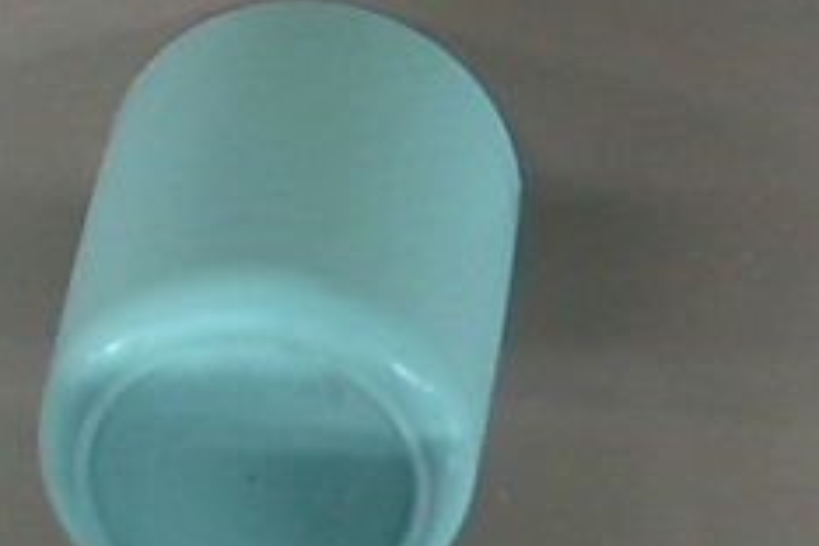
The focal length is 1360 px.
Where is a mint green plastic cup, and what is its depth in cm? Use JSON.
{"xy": [285, 306], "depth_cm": 16.8}
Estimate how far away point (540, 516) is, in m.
0.273
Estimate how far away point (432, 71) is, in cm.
23.1
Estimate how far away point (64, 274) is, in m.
0.254
